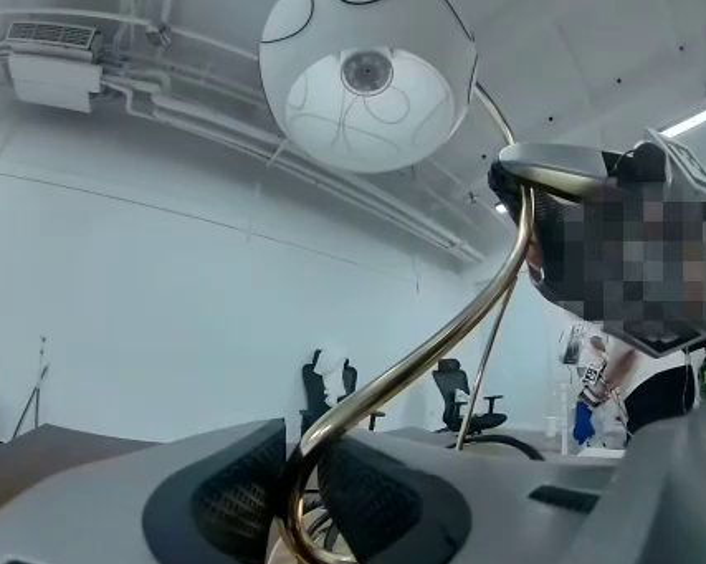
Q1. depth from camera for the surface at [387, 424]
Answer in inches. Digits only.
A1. 103.7

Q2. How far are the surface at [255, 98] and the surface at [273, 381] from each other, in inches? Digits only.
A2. 98.4

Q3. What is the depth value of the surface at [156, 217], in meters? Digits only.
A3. 1.585

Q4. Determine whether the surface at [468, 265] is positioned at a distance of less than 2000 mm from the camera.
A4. no

